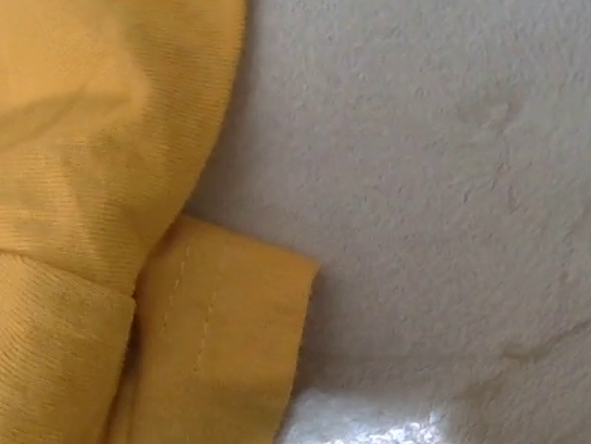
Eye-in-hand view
pixel (179,346) depth (from camera):
10.3 centimetres.
pixel (427,24) depth estimate:
8.9 centimetres.
depth at pixel (145,258):
10.3 centimetres.
estimated depth of pixel (235,33):
9.9 centimetres.
dist pixel (34,137) to pixel (407,70):
6.2 centimetres.
